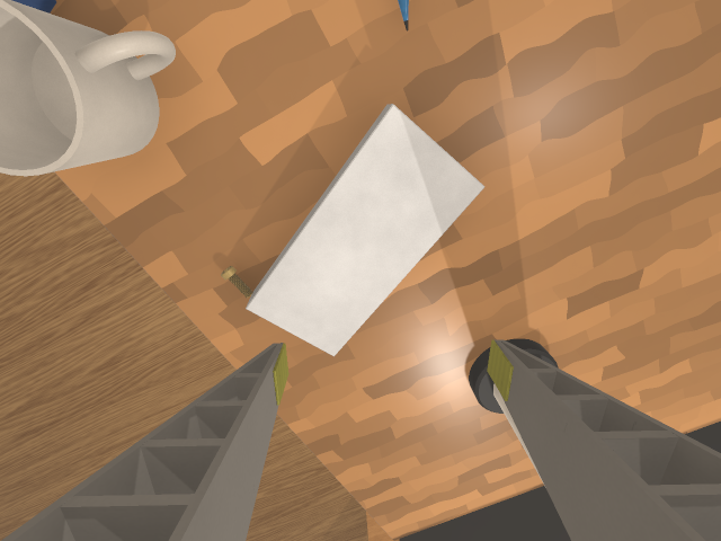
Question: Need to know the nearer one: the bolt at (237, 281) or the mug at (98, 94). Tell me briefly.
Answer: The mug, it seems.

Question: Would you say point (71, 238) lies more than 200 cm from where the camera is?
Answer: no

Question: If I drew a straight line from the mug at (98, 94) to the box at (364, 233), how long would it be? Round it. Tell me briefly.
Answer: 17 cm

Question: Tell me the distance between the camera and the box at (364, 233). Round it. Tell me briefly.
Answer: 25 cm, roughly.

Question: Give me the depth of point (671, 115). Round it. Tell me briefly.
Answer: Its depth is about 26 cm.

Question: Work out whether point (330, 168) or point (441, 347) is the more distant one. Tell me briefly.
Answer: Point (441, 347) sits farther back.

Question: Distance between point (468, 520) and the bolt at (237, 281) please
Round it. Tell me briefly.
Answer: Straight line: 53 cm.

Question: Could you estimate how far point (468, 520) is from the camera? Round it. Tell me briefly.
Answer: Looks like 52 cm.

